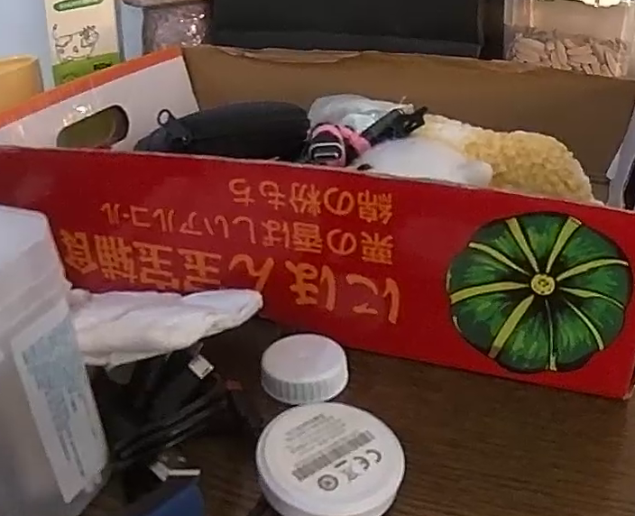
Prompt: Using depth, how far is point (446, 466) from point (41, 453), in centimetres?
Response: around 11.9 cm

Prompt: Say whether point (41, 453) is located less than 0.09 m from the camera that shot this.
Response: no

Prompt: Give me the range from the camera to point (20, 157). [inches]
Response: around 10.8 in

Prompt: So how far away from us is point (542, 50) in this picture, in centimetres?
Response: around 50.1 cm

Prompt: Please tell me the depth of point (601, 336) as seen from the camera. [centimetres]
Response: around 20.5 cm

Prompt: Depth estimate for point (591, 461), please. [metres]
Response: around 0.192 m

